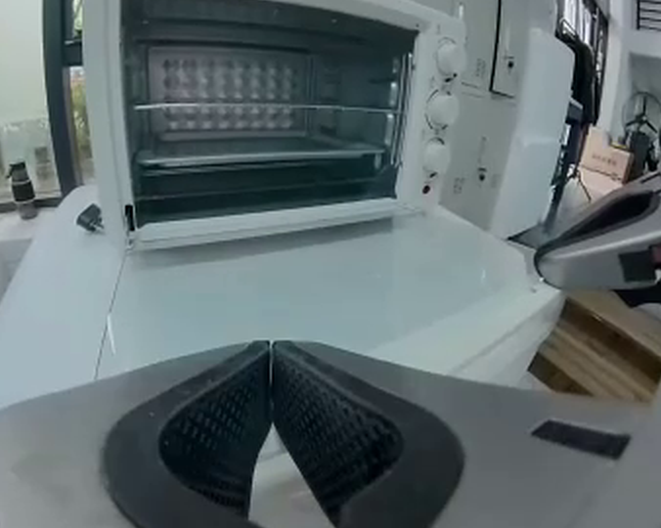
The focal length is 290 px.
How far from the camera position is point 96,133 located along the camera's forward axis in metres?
0.168

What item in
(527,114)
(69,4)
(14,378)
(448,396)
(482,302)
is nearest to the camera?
(448,396)

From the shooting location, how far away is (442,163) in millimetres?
366

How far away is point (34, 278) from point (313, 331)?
0.264 metres

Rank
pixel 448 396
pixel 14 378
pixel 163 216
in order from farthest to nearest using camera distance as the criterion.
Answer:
pixel 163 216
pixel 14 378
pixel 448 396

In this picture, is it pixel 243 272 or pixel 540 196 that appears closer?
pixel 243 272

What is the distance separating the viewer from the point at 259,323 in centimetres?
22.5

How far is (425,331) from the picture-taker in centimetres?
25.0

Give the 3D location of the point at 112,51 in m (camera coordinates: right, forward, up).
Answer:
(-0.159, 0.144, 0.155)

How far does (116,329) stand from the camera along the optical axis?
18.4 centimetres

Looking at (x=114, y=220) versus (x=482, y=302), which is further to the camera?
(x=482, y=302)

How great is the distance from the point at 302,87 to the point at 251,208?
0.301 meters

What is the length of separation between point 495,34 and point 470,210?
70.7cm

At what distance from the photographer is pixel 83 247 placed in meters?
0.251

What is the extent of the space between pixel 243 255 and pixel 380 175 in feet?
0.718

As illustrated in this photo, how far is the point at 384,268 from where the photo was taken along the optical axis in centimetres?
31.9

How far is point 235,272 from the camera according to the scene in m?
0.273

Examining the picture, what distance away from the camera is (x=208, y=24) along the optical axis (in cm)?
22.8

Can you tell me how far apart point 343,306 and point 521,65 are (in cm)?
136.2

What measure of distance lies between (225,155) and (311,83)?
306 millimetres

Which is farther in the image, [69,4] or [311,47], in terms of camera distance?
[69,4]

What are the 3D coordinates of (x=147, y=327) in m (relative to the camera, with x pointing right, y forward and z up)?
(-0.131, 0.194, -0.052)

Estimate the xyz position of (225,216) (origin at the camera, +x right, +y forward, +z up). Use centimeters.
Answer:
(-10.6, 28.6, 4.7)
